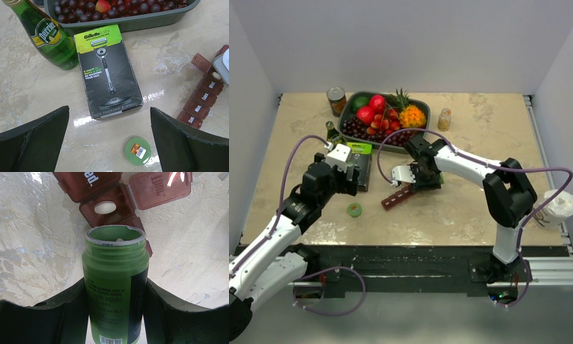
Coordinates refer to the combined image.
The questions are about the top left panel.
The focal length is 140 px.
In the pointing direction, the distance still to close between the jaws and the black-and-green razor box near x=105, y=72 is 0.12 m.
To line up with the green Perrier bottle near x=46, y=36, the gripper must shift left.
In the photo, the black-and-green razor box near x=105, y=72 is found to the left of the gripper.
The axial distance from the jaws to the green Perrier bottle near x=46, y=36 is 0.13 m.
